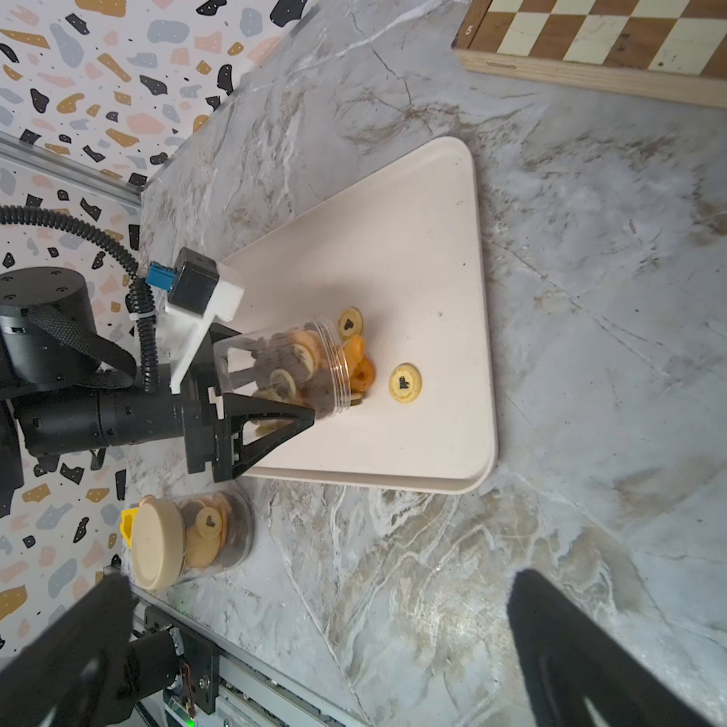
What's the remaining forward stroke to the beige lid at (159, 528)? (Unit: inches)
Estimated 9.0 in.
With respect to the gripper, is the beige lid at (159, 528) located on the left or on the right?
Left, I think.
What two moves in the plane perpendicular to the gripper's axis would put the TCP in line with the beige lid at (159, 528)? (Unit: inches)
You'd move 6.5 in to the left and 9.1 in down.
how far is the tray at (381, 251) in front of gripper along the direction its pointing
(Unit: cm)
31.8 cm in the pointing direction.
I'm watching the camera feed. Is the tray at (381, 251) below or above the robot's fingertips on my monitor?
In the picture, the tray at (381, 251) is above the robot's fingertips.
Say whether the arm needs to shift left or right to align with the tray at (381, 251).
From what I can see, right.
